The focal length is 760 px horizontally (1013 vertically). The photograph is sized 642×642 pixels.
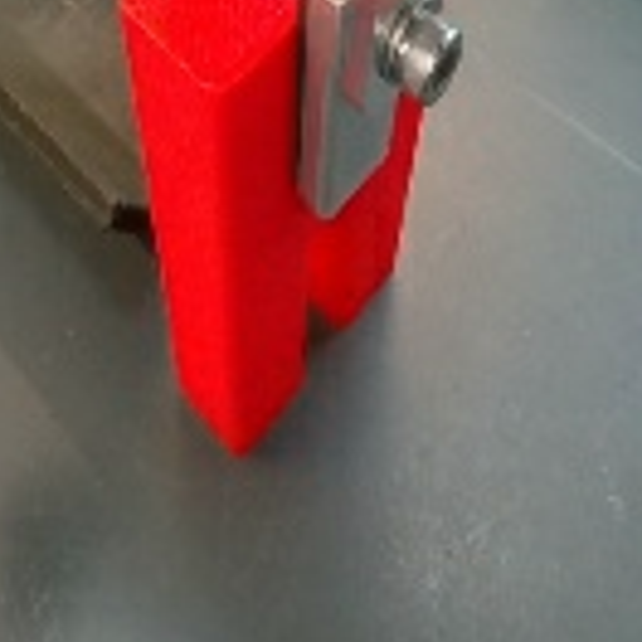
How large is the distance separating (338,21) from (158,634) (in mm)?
115

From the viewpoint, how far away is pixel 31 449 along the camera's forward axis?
0.19 metres

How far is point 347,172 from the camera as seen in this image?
14.5cm

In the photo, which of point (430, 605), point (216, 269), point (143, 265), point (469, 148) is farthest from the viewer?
point (469, 148)

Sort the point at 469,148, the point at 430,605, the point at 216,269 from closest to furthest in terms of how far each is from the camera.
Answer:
the point at 216,269, the point at 430,605, the point at 469,148

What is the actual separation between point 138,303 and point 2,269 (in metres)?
0.04

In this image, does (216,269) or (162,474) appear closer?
(216,269)

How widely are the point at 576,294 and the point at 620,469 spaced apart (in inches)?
1.53

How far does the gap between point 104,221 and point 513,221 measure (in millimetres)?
118

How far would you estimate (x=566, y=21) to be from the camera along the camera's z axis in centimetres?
26.1

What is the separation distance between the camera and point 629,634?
0.18m

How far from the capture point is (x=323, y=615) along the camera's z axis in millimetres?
181

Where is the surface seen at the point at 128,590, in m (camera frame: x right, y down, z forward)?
(-0.046, 0.048, 0.181)

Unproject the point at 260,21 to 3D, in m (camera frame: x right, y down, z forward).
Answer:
(-0.010, -0.038, 0.125)

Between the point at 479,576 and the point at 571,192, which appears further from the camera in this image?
the point at 571,192

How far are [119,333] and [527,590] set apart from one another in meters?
0.12

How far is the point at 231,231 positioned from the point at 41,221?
10.3 cm

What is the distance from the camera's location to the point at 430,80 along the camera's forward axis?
4.66 inches

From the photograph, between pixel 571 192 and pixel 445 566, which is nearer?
pixel 445 566

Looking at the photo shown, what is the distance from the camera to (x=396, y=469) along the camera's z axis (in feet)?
0.64

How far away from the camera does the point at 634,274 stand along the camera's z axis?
222 mm

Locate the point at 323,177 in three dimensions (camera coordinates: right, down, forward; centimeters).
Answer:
(0.0, -2.0, 14.2)

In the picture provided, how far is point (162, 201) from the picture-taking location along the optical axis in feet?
0.50
